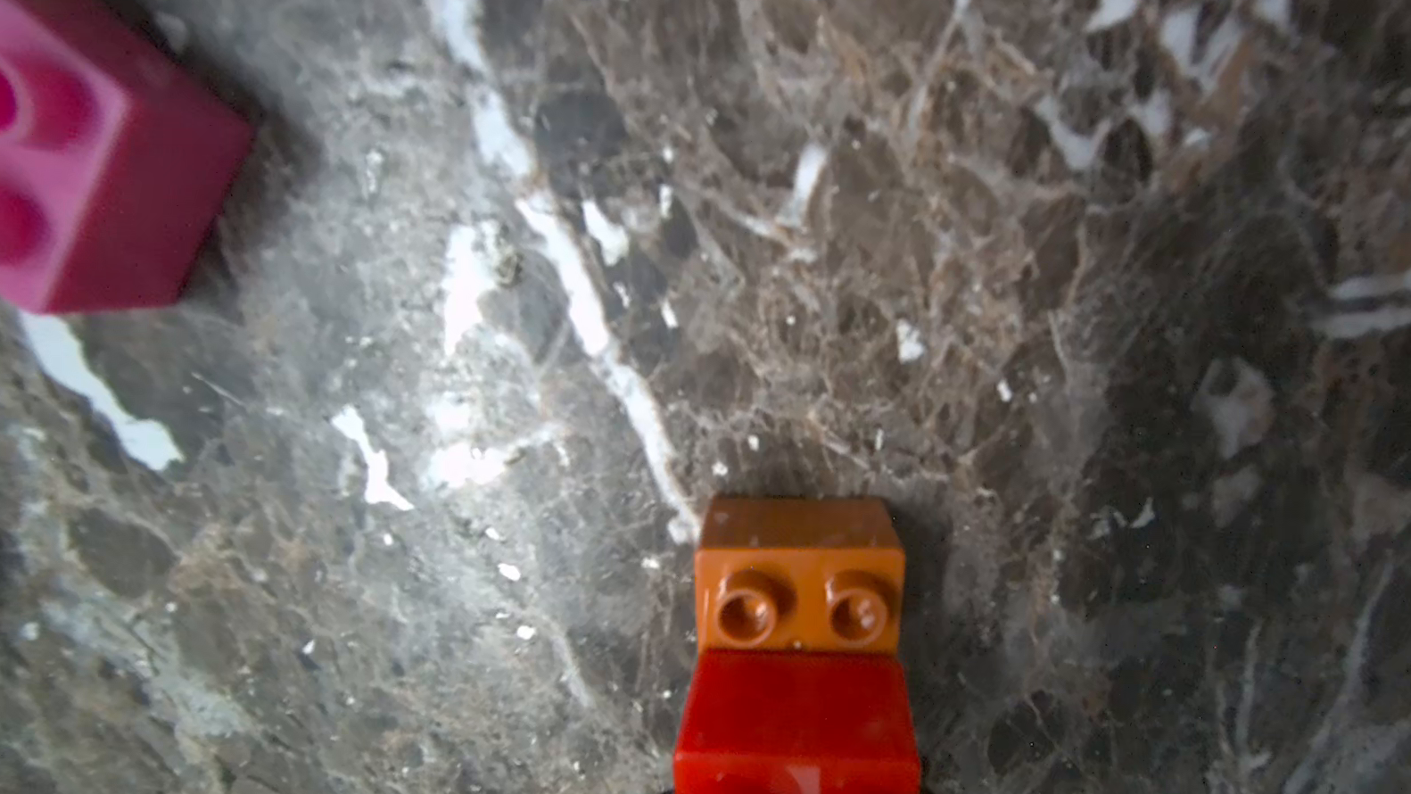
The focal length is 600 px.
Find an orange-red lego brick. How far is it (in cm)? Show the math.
Location: (800, 565)
Endpoints: (696, 576), (903, 576)
Size in the image = 903 - 696 = 207 px
True size ≈ 3.1 cm
Distance = focal length * true size / size in the image = 600 * 3.1 / 207 = 9.0 cm
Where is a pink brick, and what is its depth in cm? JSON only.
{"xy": [86, 148], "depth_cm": 7.3}
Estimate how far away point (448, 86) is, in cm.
8.8
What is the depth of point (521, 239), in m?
0.094
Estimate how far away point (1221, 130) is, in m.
0.091
